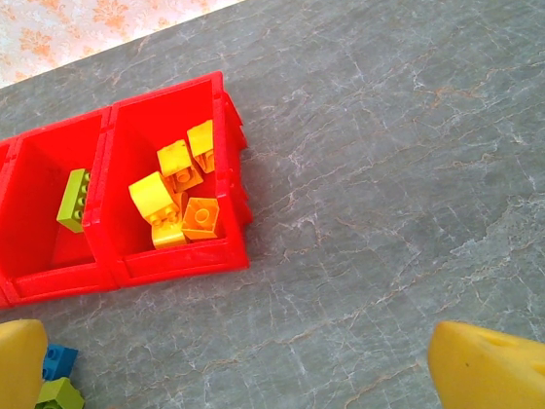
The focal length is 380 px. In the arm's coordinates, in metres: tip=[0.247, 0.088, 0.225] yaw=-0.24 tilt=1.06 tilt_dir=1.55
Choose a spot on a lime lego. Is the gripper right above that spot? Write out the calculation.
Lime lego: pixel (73, 201)
Where the gripper would land: (348, 400)
Gap right in the picture ~ -0.250 m
Gap up in the picture ~ 0.190 m
Picture right, in the arm's axes = (cos(yaw), sin(yaw)) = (cos(-0.24), sin(-0.24)) = (0.971, -0.238)
Picture up, in the arm's axes = (-sin(yaw), cos(yaw)) = (0.238, 0.971)
Move = gap right * picture right + gap up * picture up = -0.250 * (0.971, -0.238) + 0.190 * (0.238, 0.971) = (-0.198, 0.244) m
Goal = tip + move = (0.247, 0.088) + (-0.198, 0.244) = (0.049, 0.332) m
Length of the move = sqrt((-0.198)**2 + 0.244**2) = 0.314 m
Lined up (within 0.02 m)? 0.314 >= 0.02, so no
